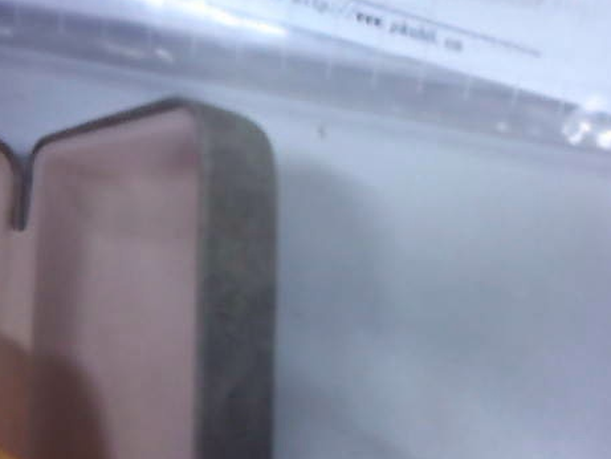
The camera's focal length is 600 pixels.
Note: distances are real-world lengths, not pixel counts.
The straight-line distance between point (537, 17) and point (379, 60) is 3.5 cm.
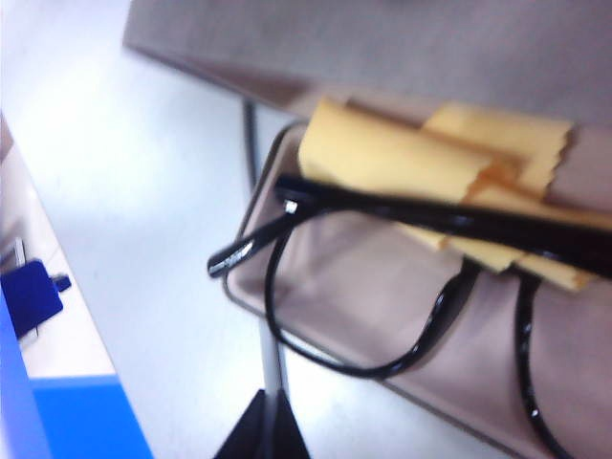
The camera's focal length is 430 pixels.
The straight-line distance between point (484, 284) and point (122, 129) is 18.7 cm.
